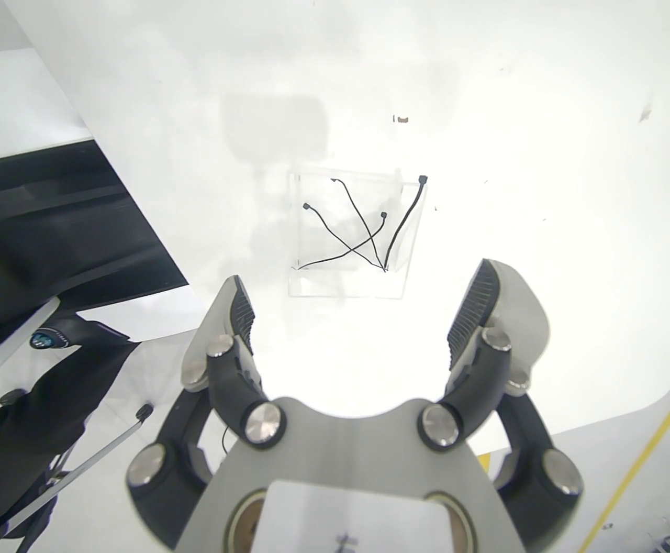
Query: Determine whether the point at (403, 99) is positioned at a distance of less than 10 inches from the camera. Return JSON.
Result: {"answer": true}
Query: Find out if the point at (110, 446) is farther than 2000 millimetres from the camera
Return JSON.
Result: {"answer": false}
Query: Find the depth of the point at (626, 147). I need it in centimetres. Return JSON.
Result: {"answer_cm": 20.3}
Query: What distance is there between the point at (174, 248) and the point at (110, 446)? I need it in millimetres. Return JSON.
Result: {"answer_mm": 1288}
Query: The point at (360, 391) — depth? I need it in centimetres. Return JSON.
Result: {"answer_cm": 29.6}
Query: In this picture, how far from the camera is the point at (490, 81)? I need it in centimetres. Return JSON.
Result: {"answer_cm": 17.1}
